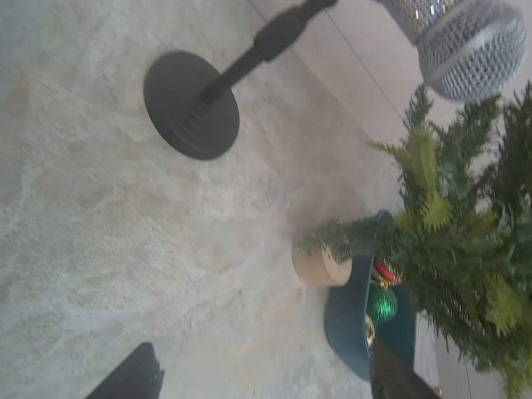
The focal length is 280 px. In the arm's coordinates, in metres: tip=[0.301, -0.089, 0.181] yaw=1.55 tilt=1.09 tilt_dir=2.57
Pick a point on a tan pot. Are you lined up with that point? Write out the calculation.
Tan pot: at (319, 271)
Going straight down, the gripper lands at: (101, 329)
Gap right in the image ≈ 0.229 m
Gap up in the image ≈ 0.055 m
Image right, in the arm's axes = (cos(yaw), sin(yaw)) = (cos(1.55), sin(1.55)) = (0.021, 1.000)
Image up, in the arm's axes = (-sin(yaw), cos(yaw)) = (-1.000, 0.021)
Move = gap right * image right + gap up * image up = 0.229 * (0.021, 1.000) + 0.055 * (-1.000, 0.021) = (-0.050, 0.230) m
New position = tip + move = (0.301, -0.089) + (-0.050, 0.230) = (0.251, 0.141) m
Length of the move = sqrt((-0.050)^2 + 0.230^2) = 0.235 m
Lined up (within 0.02 m)? 0.235 >= 0.02, so no
